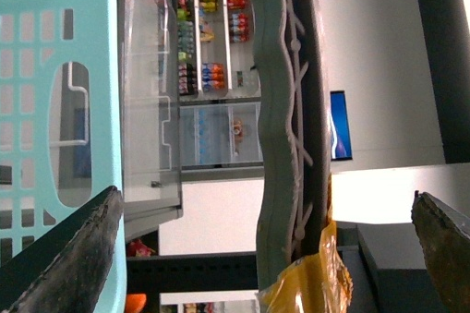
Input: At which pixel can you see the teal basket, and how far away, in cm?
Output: (23, 84), 28 centimetres
